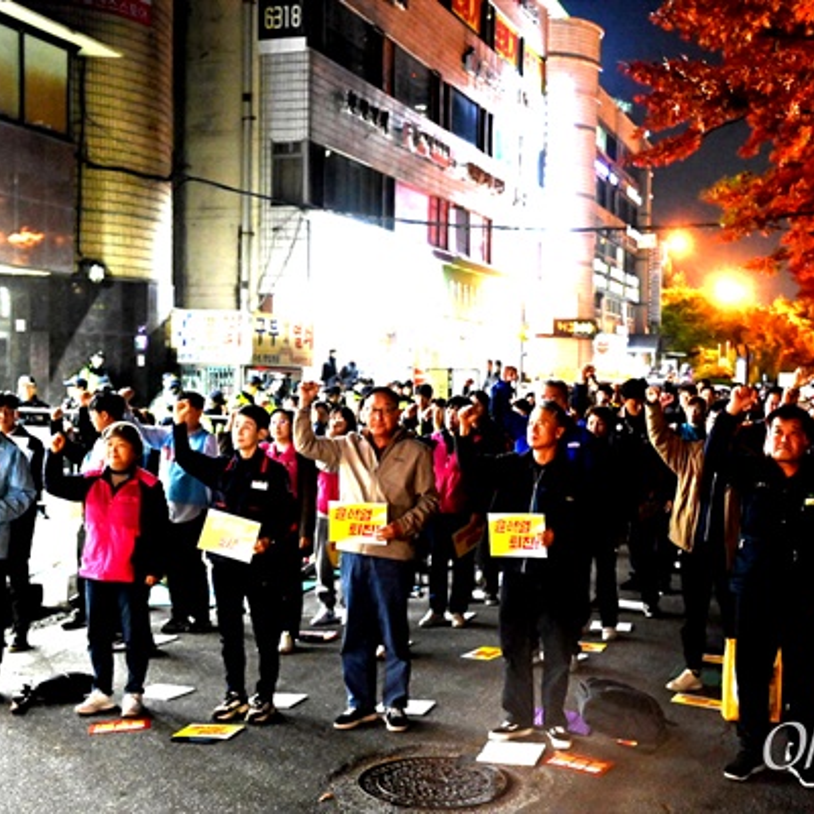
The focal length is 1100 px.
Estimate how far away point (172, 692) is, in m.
7.50
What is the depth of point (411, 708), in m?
7.20
